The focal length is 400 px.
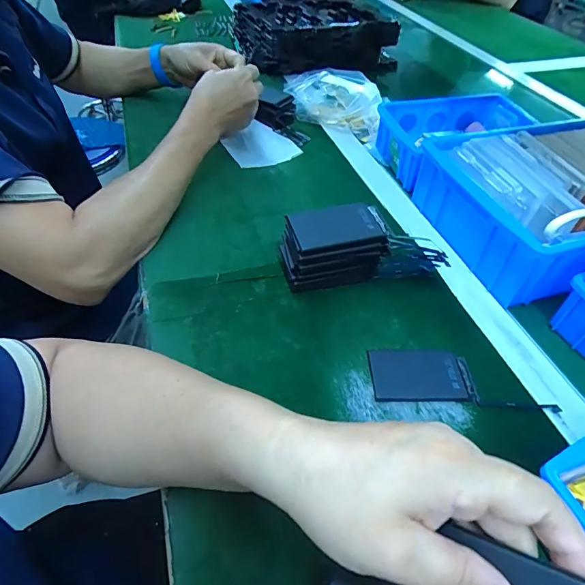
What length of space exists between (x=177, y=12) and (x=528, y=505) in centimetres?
125.8

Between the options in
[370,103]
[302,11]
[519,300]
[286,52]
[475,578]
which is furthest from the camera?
[302,11]

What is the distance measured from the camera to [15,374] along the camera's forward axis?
24.8cm

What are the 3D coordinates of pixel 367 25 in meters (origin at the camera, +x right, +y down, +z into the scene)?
(0.143, -0.512, 0.768)

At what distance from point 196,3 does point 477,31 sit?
34.14 inches

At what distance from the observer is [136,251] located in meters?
0.41

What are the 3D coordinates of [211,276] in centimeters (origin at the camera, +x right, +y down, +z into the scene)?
(-8.3, -1.6, 41.0)

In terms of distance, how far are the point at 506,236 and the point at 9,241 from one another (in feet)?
1.46

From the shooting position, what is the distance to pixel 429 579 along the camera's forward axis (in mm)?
150

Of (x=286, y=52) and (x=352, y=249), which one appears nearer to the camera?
(x=352, y=249)

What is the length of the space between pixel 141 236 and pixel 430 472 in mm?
359

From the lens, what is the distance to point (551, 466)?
235 mm

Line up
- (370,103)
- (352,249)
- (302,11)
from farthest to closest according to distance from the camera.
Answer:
(302,11)
(370,103)
(352,249)

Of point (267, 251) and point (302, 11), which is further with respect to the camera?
point (302, 11)

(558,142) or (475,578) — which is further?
(558,142)

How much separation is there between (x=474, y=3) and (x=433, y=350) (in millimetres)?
1418

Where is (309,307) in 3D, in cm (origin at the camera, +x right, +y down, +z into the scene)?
(1.7, 1.5, 38.7)

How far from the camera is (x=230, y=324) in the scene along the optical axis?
37.1 centimetres

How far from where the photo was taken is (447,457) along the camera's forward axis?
0.16m

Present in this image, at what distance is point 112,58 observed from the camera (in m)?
0.67

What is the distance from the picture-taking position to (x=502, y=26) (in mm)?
1231

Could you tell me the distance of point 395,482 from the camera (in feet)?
0.50

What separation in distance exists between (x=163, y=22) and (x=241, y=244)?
87.0cm
